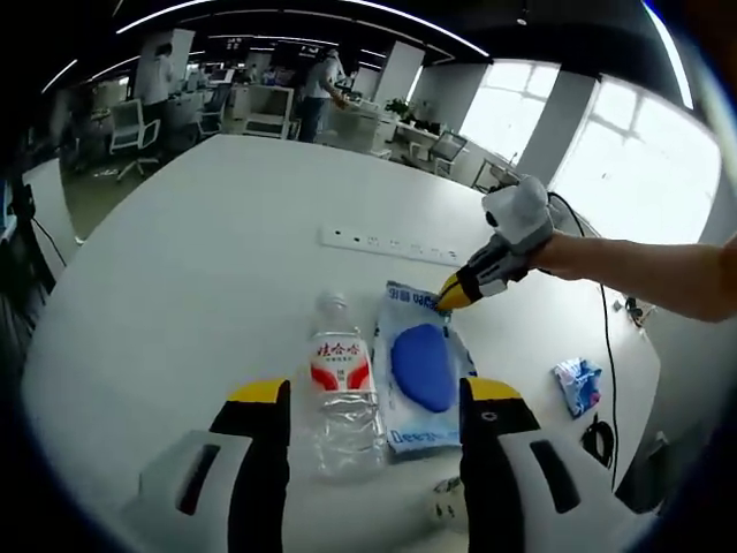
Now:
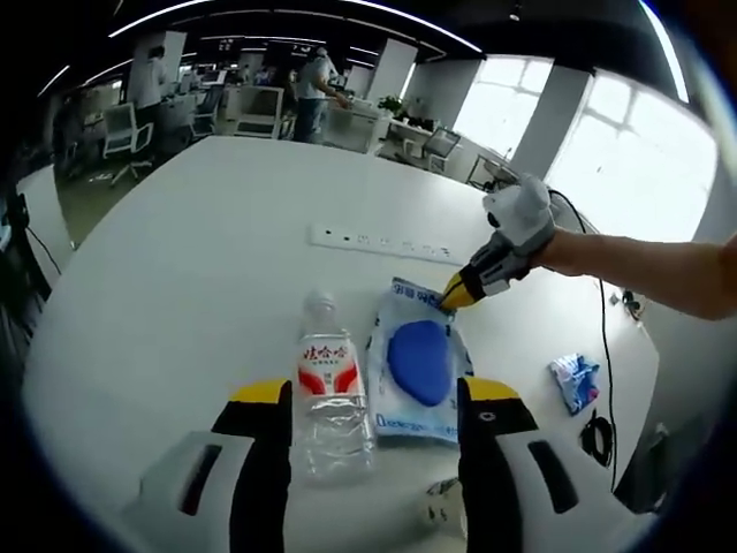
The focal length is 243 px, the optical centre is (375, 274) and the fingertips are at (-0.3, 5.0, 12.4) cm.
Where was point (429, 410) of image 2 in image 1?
[436, 416]
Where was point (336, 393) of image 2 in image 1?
[349, 389]
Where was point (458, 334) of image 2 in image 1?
[457, 335]
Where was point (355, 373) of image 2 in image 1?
[367, 371]
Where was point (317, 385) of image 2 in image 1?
[330, 381]
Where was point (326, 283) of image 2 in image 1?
[336, 284]
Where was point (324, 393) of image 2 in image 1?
[337, 389]
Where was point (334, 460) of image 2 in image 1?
[345, 456]
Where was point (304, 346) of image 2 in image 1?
[317, 343]
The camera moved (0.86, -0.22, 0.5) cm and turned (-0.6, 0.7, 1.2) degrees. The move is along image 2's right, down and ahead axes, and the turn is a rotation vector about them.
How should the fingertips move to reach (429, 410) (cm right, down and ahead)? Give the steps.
Match in image 1: (436, 416)
Lens distortion: too large to triangulate
Estimated depth ~ 21.0 cm
Right of the camera ~ 5.4 cm
Down from the camera ~ 13.4 cm
From the fingertips = (right, down, depth) - fingertips = (5.4, 13.4, 21.0) - (-0.3, 5.0, 12.4) = (5.7, 8.4, 8.6) cm
If I closed now, would that point be between the fingertips? no
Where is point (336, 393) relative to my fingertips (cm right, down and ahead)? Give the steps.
Match in image 1: (349, 389)
Lens distortion: too large to triangulate
Estimated depth ~ 15.5 cm
Right of the camera ~ -2.7 cm
Down from the camera ~ 8.3 cm
From the fingertips = (right, down, depth) - fingertips = (-2.7, 8.3, 15.5) - (-0.3, 5.0, 12.4) = (-2.4, 3.3, 3.1) cm
If I closed now, would that point be between the fingertips? no
